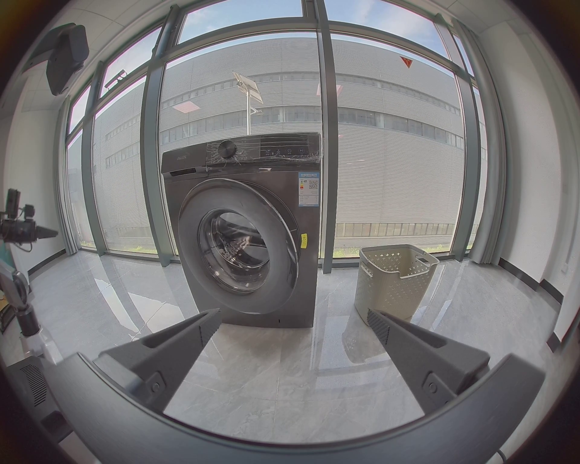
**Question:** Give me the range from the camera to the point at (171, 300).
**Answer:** 32.8 inches

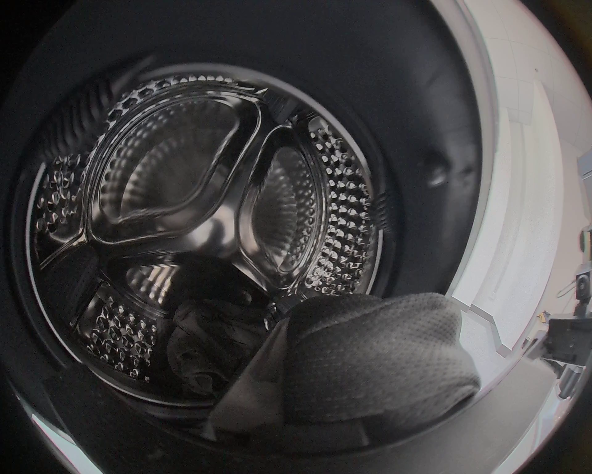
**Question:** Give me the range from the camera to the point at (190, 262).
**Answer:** 10.4 inches

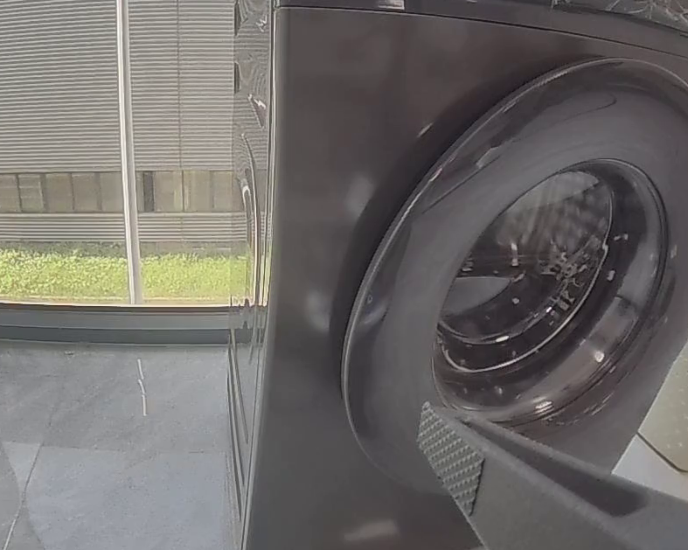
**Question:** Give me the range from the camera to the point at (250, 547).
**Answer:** 21.2 inches

